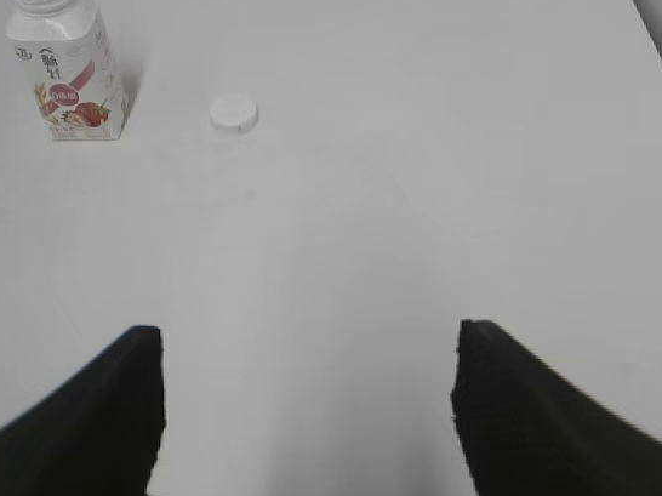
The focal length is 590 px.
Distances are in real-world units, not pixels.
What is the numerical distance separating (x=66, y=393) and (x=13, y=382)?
1.049ft

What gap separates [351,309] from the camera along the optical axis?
0.399 meters

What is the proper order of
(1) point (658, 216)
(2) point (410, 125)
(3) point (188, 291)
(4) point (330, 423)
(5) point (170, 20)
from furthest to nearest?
(5) point (170, 20) > (2) point (410, 125) > (1) point (658, 216) > (3) point (188, 291) > (4) point (330, 423)

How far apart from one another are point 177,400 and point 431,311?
17.2 cm

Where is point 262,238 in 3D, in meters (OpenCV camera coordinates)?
(-0.050, -0.007, 0.431)

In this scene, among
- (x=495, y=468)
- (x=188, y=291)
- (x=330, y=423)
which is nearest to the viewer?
(x=495, y=468)

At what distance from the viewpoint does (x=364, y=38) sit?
56.8 cm

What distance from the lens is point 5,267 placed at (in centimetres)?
41.0

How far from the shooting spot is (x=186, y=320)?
39.1cm

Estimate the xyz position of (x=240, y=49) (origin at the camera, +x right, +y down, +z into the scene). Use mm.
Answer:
(-84, -186, 554)

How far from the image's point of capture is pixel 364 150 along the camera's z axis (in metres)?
0.484

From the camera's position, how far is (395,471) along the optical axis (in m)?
0.340

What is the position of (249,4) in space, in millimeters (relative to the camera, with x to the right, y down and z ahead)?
(-82, -244, 594)

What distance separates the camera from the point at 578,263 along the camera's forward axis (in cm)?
42.6

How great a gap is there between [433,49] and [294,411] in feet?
1.211

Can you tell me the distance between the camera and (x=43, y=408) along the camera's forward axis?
0.282 ft

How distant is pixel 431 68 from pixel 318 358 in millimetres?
304

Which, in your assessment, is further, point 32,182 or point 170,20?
point 170,20

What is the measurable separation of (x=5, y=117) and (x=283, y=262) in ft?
0.907

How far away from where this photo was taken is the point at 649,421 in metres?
0.362

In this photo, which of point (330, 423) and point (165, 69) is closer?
point (330, 423)

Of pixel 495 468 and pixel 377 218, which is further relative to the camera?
pixel 377 218

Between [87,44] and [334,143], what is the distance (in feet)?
0.642
